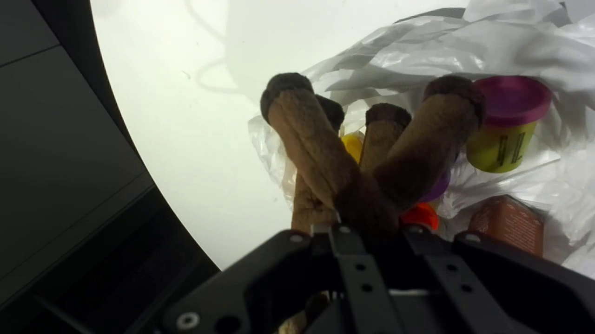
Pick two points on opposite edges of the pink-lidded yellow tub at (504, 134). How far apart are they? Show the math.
Real size ≈ 6.9 cm
Edges: (502, 173), (514, 75)
Size in pixels = sqrt((514 - 502)^2 + (173 - 75)^2) = 99 px
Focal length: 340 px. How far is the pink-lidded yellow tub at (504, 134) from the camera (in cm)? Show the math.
Distance = focal length * real size / size in pixels = 340 * 6.9 / 99 = 23.7 cm
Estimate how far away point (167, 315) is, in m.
0.09
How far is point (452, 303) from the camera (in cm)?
8.3
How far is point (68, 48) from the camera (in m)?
1.81
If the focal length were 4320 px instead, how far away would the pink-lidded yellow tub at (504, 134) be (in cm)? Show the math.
Distance = focal length * real size / size in pixels = 4320 * 6.9 / 99 = 301.1 cm
